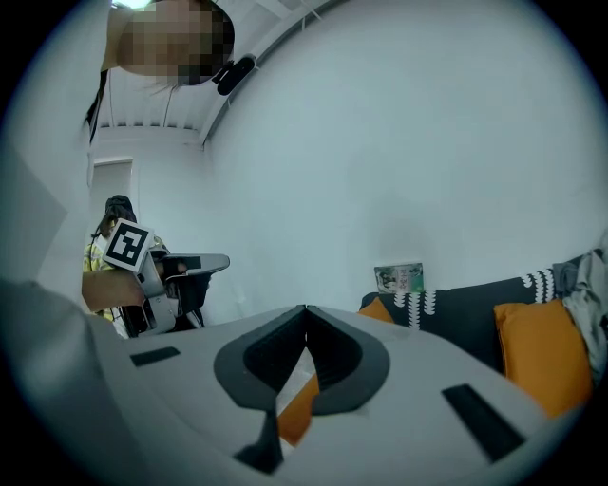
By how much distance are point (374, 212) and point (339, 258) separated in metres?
0.300

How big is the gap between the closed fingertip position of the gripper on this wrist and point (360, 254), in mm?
632

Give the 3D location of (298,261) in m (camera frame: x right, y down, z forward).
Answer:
(-0.043, 0.158, 0.935)

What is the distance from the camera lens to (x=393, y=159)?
504mm

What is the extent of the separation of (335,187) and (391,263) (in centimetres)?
45.2

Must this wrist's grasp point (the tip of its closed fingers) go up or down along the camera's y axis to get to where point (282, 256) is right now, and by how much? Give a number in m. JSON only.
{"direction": "down", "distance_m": 0.086}

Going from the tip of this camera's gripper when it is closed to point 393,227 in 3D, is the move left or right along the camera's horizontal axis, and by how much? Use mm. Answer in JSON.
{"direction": "right", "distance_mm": 387}

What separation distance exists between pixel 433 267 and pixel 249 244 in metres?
1.328

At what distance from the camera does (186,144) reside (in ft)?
4.649

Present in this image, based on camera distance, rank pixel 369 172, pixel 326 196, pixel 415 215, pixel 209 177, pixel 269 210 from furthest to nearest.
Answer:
pixel 209 177
pixel 269 210
pixel 326 196
pixel 369 172
pixel 415 215

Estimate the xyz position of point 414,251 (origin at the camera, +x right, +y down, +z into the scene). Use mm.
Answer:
(459, 57, 516)

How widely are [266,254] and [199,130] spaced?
2106 millimetres

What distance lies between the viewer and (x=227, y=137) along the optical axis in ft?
4.245

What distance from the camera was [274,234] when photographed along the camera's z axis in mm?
1042

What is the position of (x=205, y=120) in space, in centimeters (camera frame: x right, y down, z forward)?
(-133.9, -158.2, 136.1)

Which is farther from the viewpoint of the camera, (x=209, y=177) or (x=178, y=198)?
(x=209, y=177)

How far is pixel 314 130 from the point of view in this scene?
697mm

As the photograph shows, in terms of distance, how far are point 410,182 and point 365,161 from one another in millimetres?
220

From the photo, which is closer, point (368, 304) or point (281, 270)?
point (368, 304)

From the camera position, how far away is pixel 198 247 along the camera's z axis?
148.2 cm

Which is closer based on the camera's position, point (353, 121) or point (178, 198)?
point (353, 121)

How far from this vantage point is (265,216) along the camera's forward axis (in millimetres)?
1069

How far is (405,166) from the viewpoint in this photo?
48.1 cm

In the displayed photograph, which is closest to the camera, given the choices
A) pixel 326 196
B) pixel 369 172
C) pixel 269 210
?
pixel 369 172

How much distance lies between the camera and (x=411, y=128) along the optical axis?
0.422 meters

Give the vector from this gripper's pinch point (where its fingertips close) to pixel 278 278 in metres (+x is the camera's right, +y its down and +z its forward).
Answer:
(-0.203, 0.272, 0.992)

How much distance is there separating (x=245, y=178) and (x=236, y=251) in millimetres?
775
